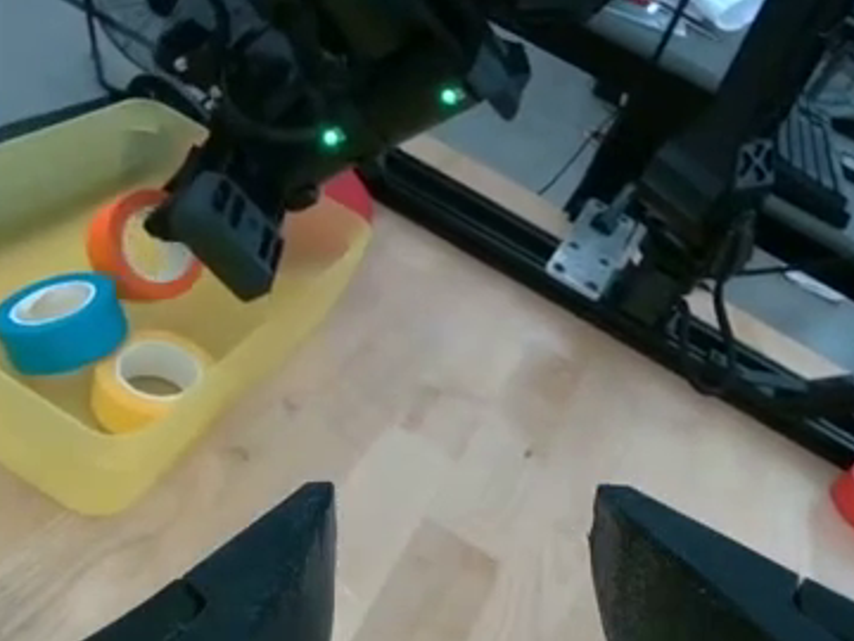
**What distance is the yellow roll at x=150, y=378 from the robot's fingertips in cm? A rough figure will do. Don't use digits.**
Thirty-two centimetres.

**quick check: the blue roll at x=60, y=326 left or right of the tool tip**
Left.

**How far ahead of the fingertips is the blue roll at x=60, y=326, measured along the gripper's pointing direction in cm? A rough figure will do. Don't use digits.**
Twenty-five centimetres.

